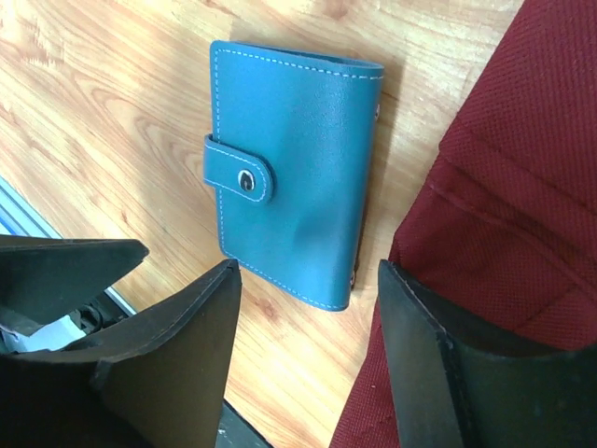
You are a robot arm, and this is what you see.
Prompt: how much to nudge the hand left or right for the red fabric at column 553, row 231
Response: 2.8 inches right

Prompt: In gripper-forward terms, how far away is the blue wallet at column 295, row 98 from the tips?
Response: 1.8 inches

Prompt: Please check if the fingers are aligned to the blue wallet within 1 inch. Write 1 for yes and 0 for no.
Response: 0

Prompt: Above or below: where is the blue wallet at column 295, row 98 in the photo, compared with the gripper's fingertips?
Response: above

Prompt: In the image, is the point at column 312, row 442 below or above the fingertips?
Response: below

